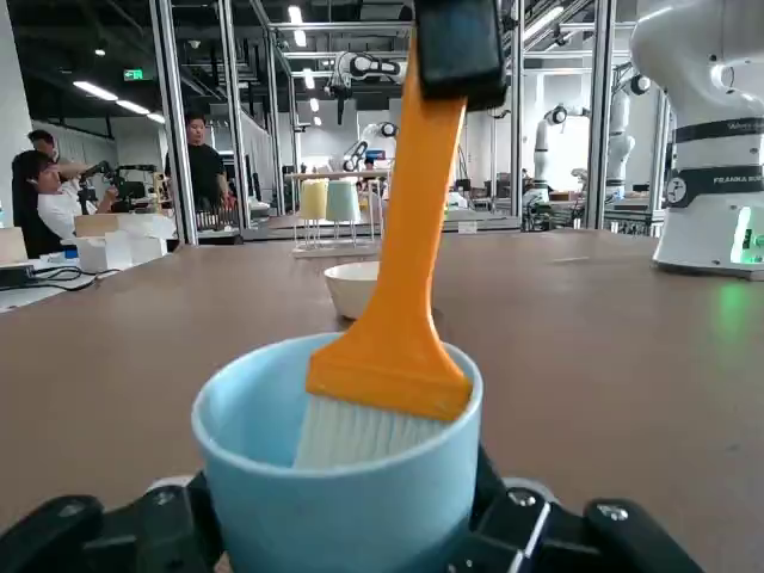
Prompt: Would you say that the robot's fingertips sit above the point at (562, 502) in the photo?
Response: Yes

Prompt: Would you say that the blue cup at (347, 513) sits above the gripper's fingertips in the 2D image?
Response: No

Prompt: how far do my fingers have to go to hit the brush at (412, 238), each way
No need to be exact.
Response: Right: 0.02 m / up: 0.07 m / back: 0.03 m

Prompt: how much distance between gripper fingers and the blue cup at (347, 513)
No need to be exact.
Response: 0.07 m

